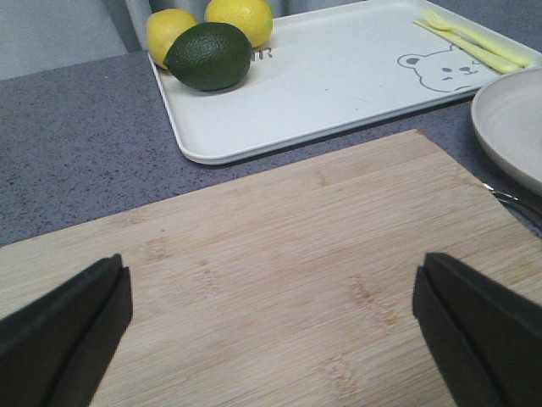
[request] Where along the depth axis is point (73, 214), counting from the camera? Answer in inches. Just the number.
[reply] 12
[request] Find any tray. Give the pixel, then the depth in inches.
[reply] (340, 84), 17 in
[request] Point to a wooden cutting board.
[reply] (295, 254)
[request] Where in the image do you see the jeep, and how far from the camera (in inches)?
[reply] can't see any jeep
